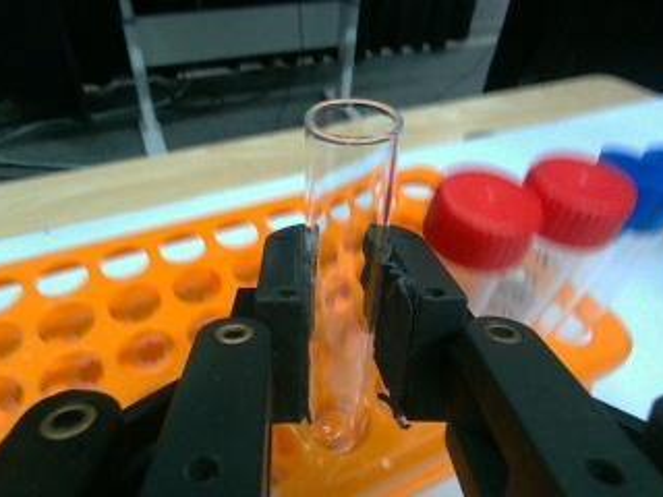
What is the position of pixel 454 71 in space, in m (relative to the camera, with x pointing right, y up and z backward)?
(0.590, 0.855, -2.211)

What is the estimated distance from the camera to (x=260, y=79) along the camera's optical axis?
196.8cm

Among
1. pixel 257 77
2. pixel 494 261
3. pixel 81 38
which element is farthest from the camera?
pixel 257 77

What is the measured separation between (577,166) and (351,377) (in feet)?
0.214

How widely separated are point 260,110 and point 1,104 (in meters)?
1.013

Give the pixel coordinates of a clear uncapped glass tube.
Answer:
[351, 208]

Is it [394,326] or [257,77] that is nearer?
[394,326]

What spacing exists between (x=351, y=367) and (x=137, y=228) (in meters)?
0.203

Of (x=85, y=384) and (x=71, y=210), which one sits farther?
(x=71, y=210)

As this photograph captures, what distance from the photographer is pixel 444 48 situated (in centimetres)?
242.4

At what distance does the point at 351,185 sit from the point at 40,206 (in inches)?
11.90

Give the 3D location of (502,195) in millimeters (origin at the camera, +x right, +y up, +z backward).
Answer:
(32, 10, -88)

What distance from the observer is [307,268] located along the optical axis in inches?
3.19

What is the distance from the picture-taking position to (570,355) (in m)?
0.152

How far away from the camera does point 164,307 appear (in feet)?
0.498

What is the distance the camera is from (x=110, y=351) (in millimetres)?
138

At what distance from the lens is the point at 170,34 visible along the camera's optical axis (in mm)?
1389

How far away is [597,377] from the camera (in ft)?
0.506

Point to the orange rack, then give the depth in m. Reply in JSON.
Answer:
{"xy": [15, 342], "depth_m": 0.143}
